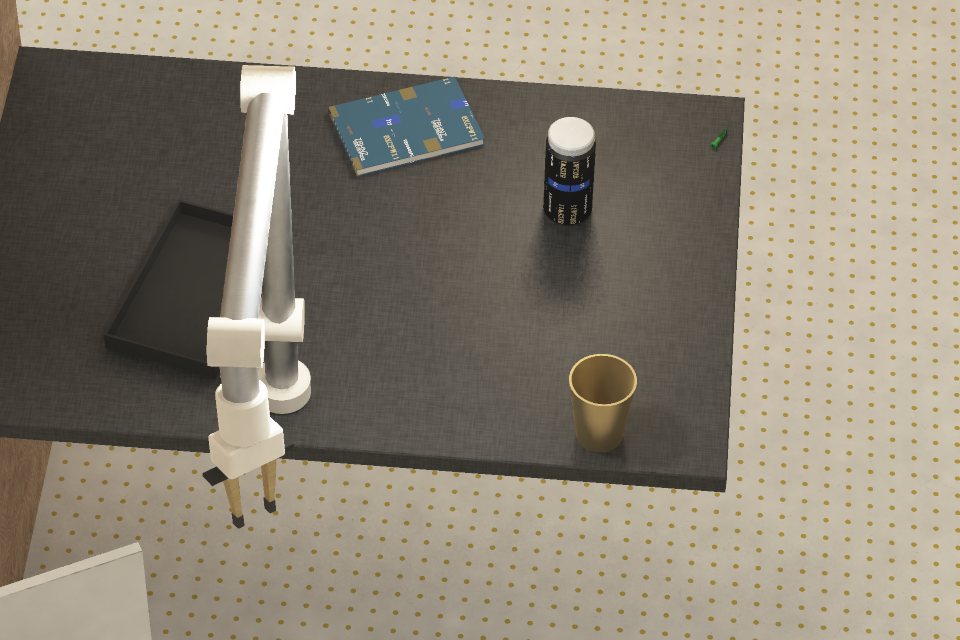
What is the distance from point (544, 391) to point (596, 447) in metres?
0.119

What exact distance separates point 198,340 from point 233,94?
0.448m

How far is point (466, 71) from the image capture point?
5.713 meters

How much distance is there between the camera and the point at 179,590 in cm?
499.5

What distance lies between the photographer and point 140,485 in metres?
5.123

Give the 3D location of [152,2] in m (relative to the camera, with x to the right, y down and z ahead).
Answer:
(-0.570, -0.553, 5.812)

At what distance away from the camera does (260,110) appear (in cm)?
380.2

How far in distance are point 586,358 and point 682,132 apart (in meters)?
0.528

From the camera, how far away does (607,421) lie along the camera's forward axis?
4.146 m

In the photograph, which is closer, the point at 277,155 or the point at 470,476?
the point at 277,155

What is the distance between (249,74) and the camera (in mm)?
3818

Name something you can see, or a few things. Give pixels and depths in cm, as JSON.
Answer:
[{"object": "cup", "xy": [601, 400], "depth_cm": 422.1}]

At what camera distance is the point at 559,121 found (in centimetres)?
437.4

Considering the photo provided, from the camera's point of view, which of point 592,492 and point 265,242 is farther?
point 592,492

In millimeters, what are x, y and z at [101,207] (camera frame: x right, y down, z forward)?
(-506, -150, 4466)

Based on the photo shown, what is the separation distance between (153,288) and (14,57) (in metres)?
0.470

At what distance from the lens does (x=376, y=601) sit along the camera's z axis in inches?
196.33
